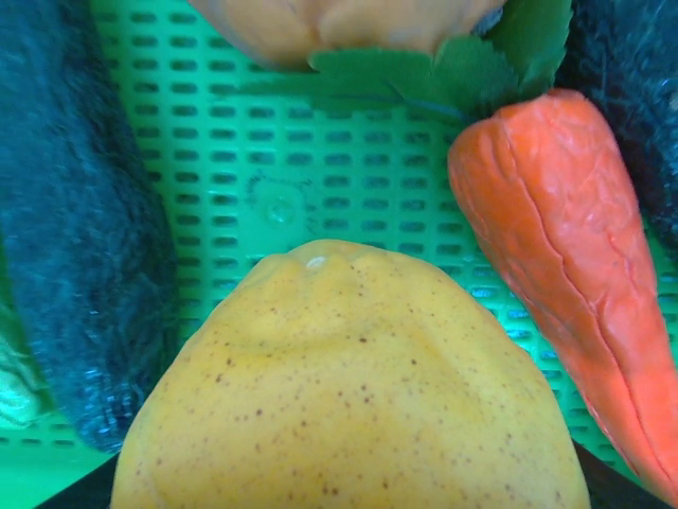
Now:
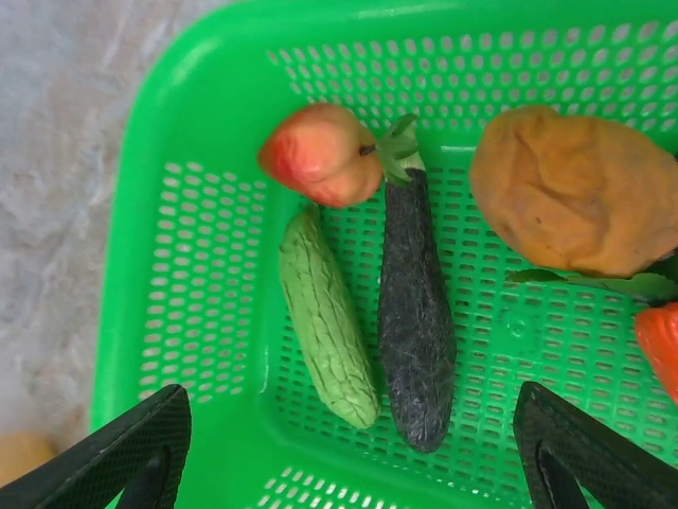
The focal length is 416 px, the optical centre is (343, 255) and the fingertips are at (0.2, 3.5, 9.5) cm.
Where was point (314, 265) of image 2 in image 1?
out of view
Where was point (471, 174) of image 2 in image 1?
out of view
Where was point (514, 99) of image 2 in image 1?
out of view
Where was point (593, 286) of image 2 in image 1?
[383, 108]
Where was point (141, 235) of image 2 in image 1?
out of view
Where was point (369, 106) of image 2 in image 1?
out of view
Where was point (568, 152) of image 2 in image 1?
out of view
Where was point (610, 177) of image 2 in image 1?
out of view
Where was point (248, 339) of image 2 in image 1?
out of view
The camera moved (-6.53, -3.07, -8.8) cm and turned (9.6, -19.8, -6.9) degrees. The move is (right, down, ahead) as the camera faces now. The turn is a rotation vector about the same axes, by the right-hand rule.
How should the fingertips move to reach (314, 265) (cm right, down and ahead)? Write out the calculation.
Match in image 1: out of view, so can't triangulate
Estimated depth ≈ 22.9 cm
Right of the camera = (x − centre x) × depth ÷ focal length = (314 − 343) × 22.9 ÷ 416 = -1.6 cm
Down from the camera = (y − centre y) × depth ÷ focal length = (265 − 255) × 22.9 ÷ 416 = 0.6 cm
From the fingertips = (right, down, depth) − fingertips = (-1.6, 0.6, 22.9) − (0.2, 3.5, 9.5) = (-1.8, -2.9, 13.4) cm
Between the fingers? no
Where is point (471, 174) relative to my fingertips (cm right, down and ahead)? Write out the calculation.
Match in image 1: out of view, so can't triangulate
Estimated depth ≈ 18.8 cm
Right of the camera = (x − centre x) × depth ÷ focal length = (471 − 343) × 18.8 ÷ 416 = 5.8 cm
Down from the camera = (y − centre y) × depth ÷ focal length = (174 − 255) × 18.8 ÷ 416 = -3.7 cm
From the fingertips = (right, down, depth) − fingertips = (5.8, -3.7, 18.8) − (0.2, 3.5, 9.5) = (5.6, -7.2, 9.3) cm
Between the fingers? no
